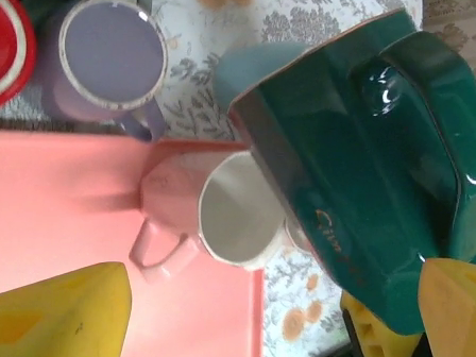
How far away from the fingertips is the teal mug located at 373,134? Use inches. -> 2.5
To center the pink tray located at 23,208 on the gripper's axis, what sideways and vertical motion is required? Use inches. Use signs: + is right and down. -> [-7.1, 4.4]
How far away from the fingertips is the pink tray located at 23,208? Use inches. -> 10.8
